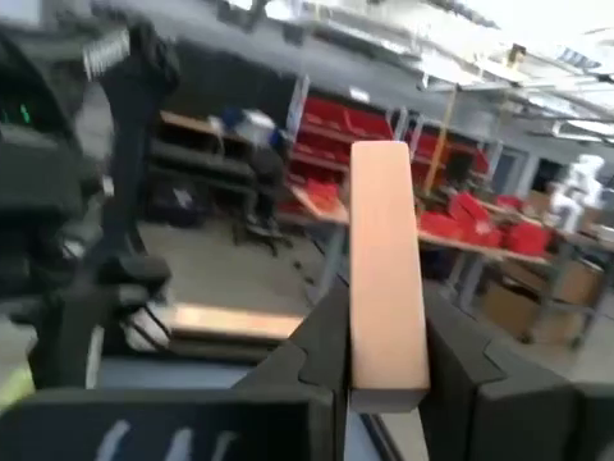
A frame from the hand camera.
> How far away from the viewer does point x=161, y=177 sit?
393 centimeters
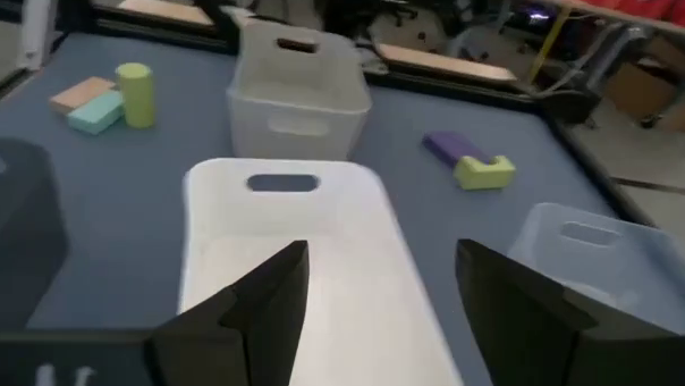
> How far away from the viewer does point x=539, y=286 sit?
7 centimeters
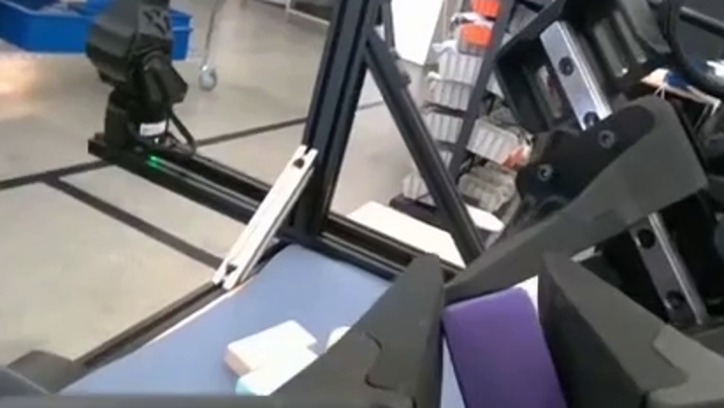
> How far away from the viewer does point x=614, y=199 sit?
14 centimeters
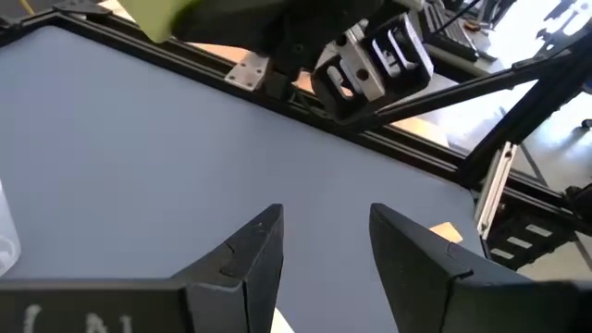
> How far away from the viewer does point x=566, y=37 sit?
36 centimeters
